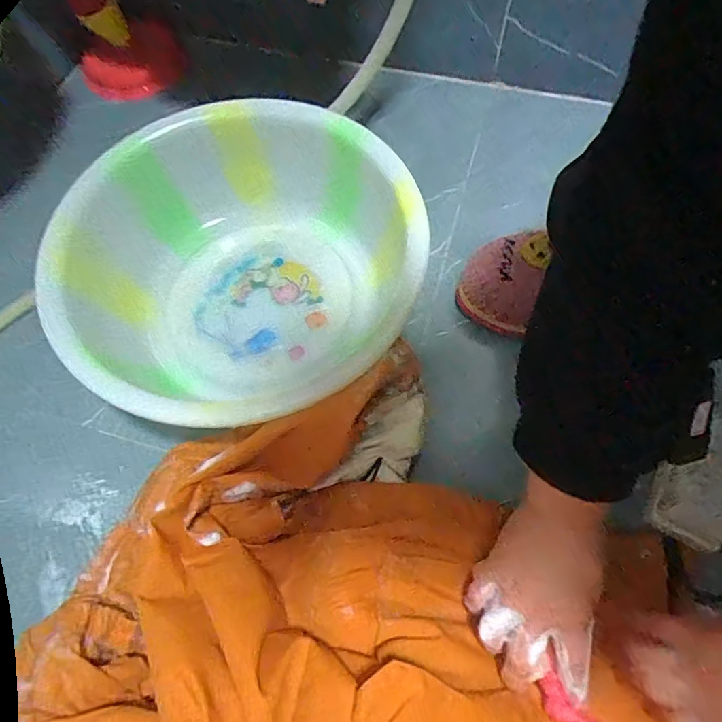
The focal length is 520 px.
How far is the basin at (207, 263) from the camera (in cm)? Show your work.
Edge pixels: (37, 261), (428, 261)
True size ≈ 40.7 cm
Size in pixels = 428 − 37 = 391 px
Distance = focal length × true size ÷ size in pixels = 520 × 40.7 ÷ 391 = 54.1 cm
